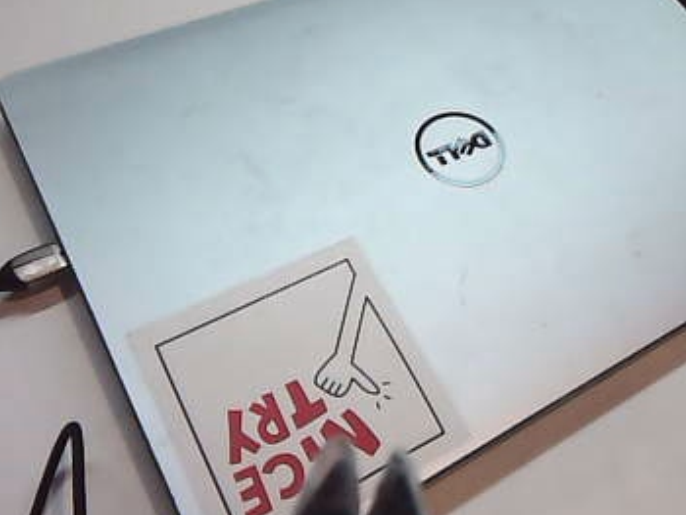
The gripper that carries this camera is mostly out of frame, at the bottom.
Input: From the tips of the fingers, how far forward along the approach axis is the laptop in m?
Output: ~0.242 m
